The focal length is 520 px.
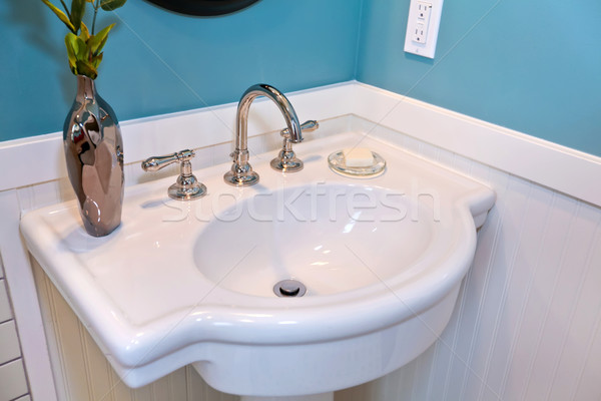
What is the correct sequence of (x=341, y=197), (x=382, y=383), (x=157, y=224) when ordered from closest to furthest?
(x=157, y=224), (x=341, y=197), (x=382, y=383)

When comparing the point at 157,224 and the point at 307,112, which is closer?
the point at 157,224

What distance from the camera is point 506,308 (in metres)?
1.07

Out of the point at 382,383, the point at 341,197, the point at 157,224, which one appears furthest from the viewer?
the point at 382,383

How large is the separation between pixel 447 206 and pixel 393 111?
1.02ft

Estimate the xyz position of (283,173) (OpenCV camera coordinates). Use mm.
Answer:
(-34, -55, 1077)

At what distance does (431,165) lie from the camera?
44.3 inches

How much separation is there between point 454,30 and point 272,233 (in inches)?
21.1

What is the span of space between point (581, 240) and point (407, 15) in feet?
1.87

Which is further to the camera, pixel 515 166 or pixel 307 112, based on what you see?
pixel 307 112

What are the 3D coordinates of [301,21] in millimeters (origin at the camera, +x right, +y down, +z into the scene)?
(1, -385, 1123)

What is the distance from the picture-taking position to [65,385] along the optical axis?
104 cm

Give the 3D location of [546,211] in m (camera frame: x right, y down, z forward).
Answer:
(0.45, 0.02, 0.96)

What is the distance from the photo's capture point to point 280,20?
3.57ft

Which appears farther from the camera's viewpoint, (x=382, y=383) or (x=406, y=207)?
(x=382, y=383)

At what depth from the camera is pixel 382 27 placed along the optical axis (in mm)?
1177

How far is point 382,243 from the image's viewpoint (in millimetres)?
1018

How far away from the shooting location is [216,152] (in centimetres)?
108

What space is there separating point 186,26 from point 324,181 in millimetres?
395

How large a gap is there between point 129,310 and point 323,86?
0.73 m

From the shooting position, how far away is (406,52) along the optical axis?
44.7 inches

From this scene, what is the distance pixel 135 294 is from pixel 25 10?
46cm

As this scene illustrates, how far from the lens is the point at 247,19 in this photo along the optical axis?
3.40 feet
